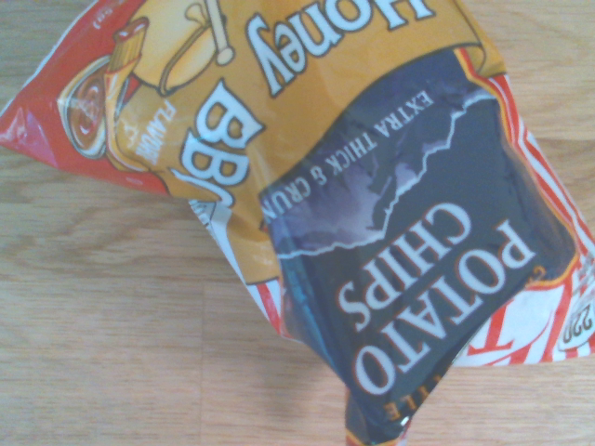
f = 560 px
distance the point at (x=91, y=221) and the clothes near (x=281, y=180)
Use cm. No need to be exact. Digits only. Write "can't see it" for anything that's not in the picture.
can't see it
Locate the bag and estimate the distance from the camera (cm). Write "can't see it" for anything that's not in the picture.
(x=372, y=214), 12 centimetres
